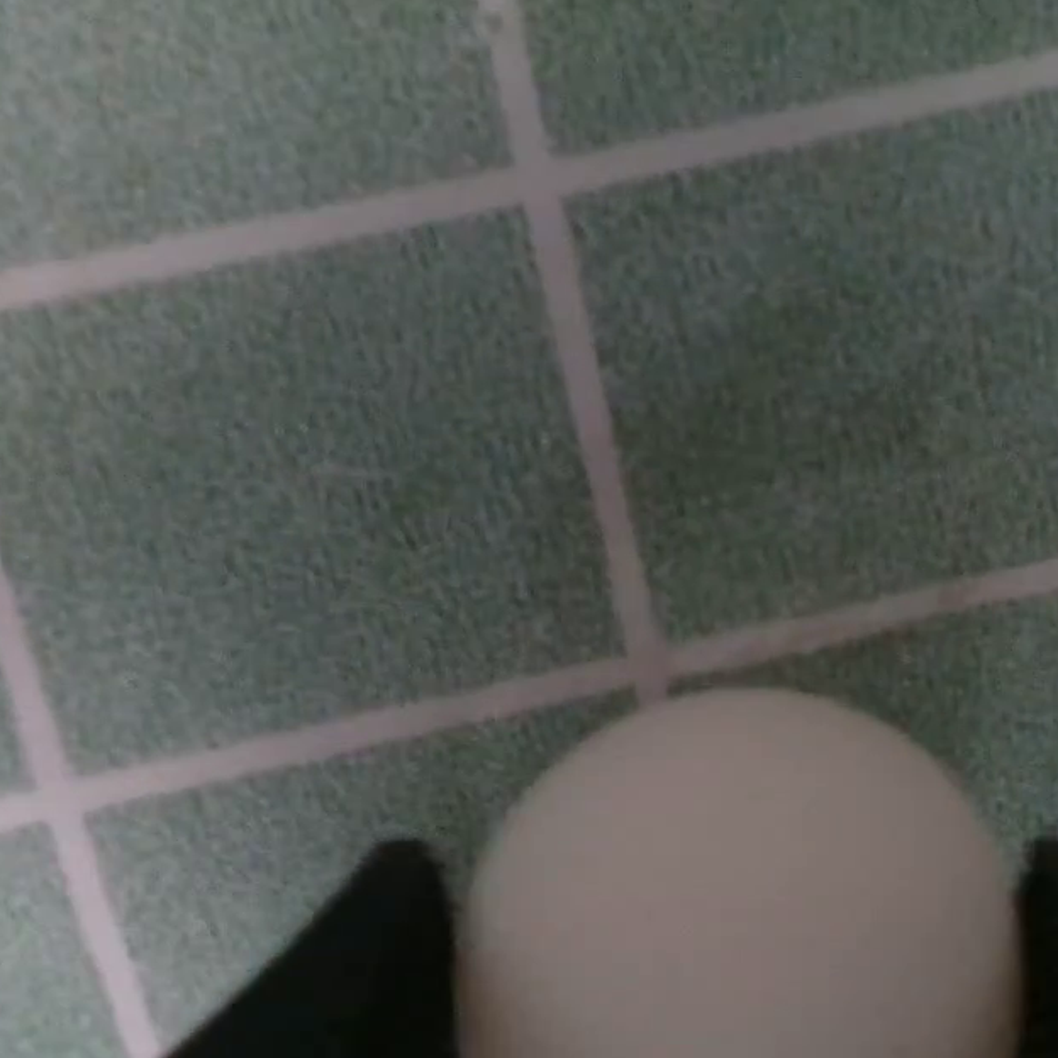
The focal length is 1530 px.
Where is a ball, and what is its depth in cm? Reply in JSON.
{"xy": [741, 991], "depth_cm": 9.2}
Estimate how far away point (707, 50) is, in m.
0.116
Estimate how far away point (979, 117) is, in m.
0.119
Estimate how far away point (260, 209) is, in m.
0.116
